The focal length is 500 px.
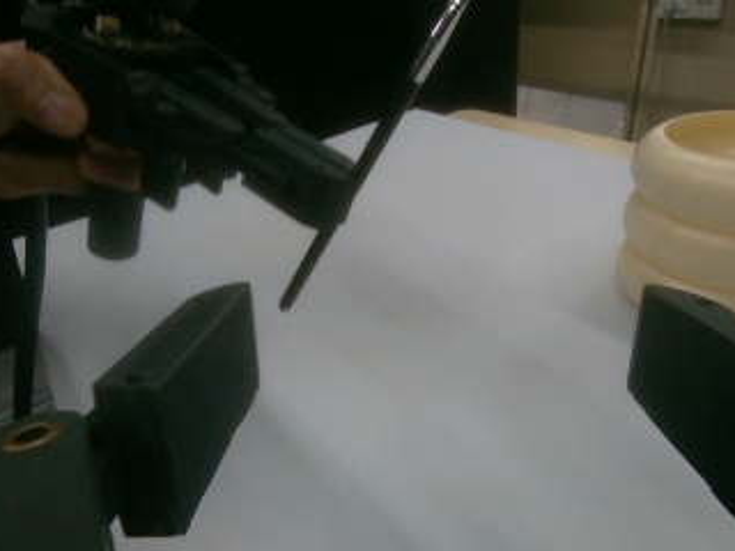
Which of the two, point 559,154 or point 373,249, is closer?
point 373,249

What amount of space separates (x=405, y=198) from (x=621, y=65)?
141.4 cm

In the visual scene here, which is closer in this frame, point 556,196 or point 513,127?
point 556,196

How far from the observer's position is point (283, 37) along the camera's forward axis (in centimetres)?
120.7

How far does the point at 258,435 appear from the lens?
10.07 inches

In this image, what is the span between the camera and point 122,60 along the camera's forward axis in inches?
7.31

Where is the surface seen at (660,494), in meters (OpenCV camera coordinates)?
(0.121, 0.091, 0.198)

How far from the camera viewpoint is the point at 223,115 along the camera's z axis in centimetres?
18.7

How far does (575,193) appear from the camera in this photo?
423mm

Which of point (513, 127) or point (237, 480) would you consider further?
point (513, 127)

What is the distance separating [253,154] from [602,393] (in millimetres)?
199

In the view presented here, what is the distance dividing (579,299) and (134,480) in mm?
290

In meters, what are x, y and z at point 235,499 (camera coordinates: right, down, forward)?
(-0.059, 0.100, 0.227)

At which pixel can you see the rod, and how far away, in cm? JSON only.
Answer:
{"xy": [370, 161], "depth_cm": 17.5}

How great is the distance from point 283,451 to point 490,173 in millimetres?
340

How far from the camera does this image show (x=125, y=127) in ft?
0.581

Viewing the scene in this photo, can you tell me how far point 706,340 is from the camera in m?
0.077

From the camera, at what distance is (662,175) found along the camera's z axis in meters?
0.241
